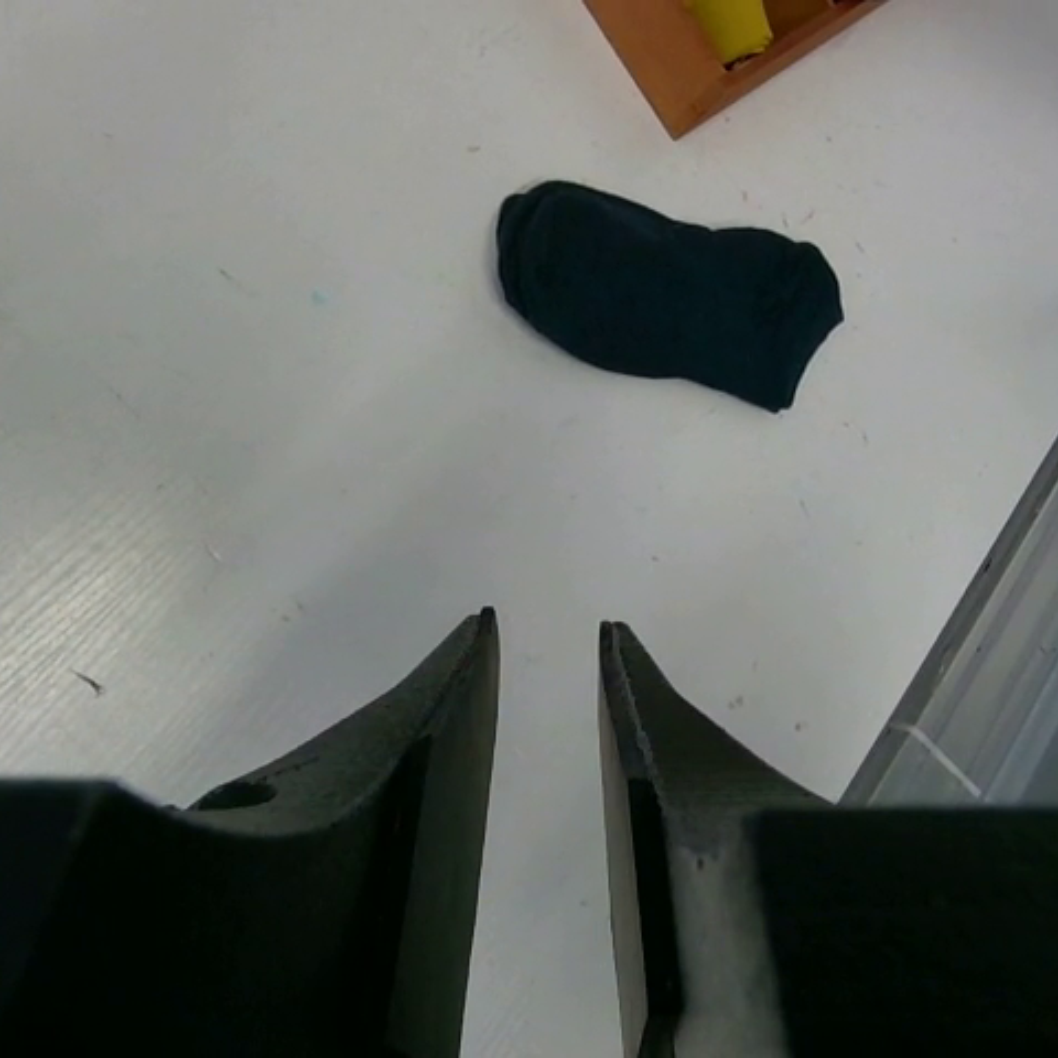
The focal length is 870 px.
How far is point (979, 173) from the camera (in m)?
0.53
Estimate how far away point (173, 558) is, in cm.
33.1
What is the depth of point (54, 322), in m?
0.32
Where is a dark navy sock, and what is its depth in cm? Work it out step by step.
Position in the image: (644, 296)
Endpoints: (643, 376), (681, 224)
Size in the image = sqrt((681 - 643)^2 + (376 - 224)^2) = 157 px
Actual size: about 8.0 cm
Distance from the camera = focal length * actual size / size in the image = 870 * 8.0 / 157 = 44.3 cm
